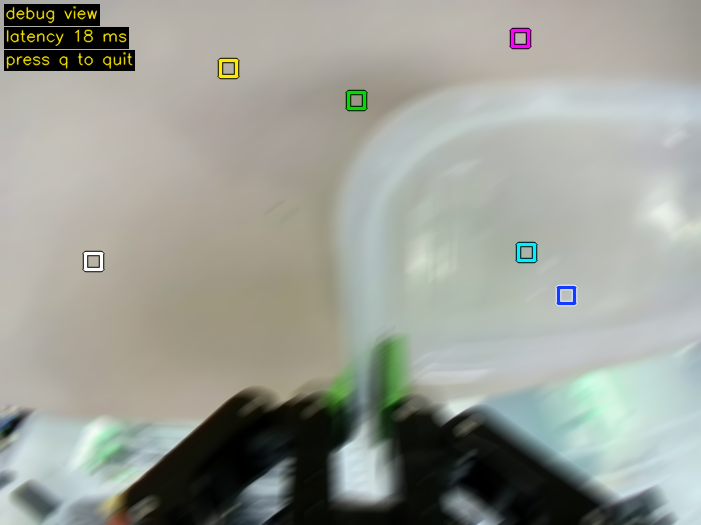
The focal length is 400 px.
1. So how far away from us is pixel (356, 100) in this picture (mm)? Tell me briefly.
172 mm or so.
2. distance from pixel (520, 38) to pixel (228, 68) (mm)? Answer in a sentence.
They're about 139 mm apart.
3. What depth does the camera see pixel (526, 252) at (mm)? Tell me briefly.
198 mm from the camera.
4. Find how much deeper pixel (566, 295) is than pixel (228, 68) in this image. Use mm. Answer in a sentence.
My estimate is 45 mm.
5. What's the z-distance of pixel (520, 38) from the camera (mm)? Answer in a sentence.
I'd estimate 154 mm.
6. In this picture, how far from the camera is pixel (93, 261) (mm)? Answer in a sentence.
It's roughly 213 mm from the lens.
